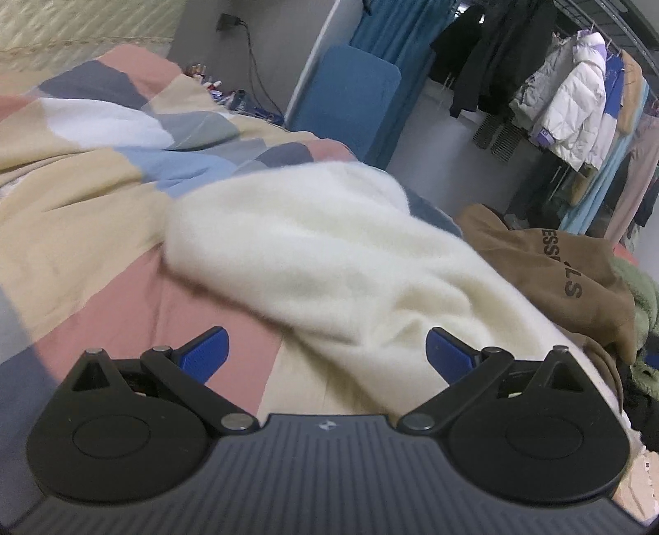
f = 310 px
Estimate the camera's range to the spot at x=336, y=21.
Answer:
1.16 meters
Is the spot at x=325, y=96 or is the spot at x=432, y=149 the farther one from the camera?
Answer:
The spot at x=432, y=149
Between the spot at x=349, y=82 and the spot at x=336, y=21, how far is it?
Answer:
0.36 meters
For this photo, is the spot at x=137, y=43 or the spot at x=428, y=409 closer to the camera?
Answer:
The spot at x=428, y=409
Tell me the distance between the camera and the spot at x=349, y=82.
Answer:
1.21 meters
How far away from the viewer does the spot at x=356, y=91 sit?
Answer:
1.23 meters
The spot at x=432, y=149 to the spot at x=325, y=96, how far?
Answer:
1.12 meters
